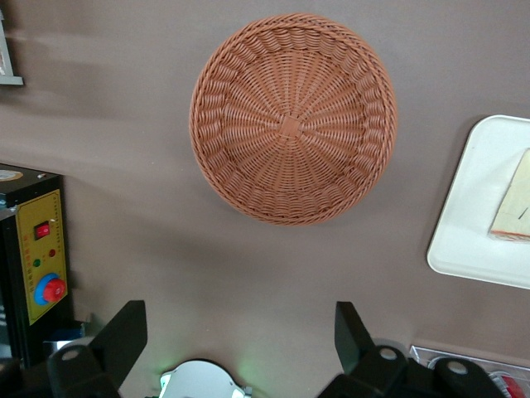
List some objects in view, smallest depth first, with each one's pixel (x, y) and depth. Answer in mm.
- round wicker basket: [293, 118]; 491 mm
- white rectangular tray: [462, 245]; 536 mm
- black and yellow machine: [36, 302]; 570 mm

